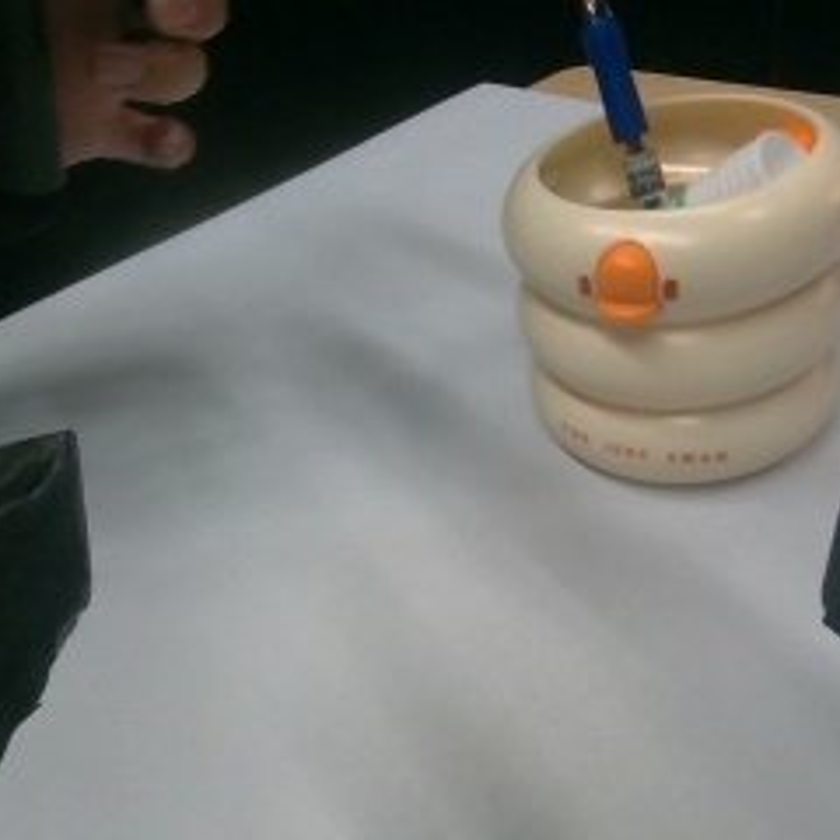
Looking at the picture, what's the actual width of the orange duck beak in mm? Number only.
18
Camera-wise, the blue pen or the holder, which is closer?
holder
